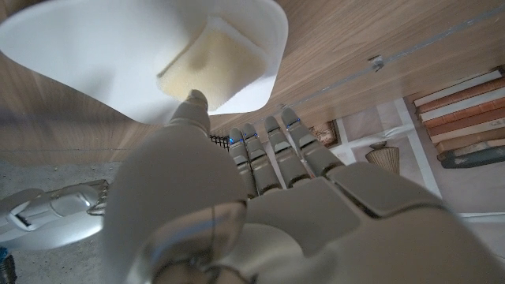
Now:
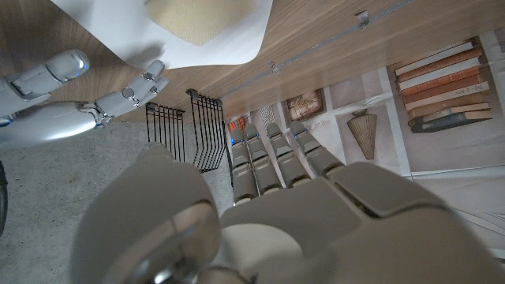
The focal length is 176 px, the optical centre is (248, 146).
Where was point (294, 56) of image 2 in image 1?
[305, 97]
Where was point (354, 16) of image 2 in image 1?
[367, 61]
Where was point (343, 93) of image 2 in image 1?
[358, 124]
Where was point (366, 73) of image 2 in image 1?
[381, 104]
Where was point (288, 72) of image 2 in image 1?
[299, 110]
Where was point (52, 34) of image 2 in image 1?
[67, 102]
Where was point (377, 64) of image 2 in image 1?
[393, 96]
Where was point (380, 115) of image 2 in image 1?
[403, 148]
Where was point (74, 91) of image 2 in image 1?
[89, 140]
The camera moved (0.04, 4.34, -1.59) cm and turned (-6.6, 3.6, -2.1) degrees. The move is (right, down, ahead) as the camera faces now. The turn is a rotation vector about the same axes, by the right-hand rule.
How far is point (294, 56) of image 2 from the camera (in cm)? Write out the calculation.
Match in image 1: (305, 97)
Lens distortion: small, but non-square pixels can throw off triangulation
Depth ≈ 35.4 cm
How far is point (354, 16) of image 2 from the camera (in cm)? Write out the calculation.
Match in image 1: (367, 61)
Lens distortion: small, but non-square pixels can throw off triangulation
Depth ≈ 26.0 cm
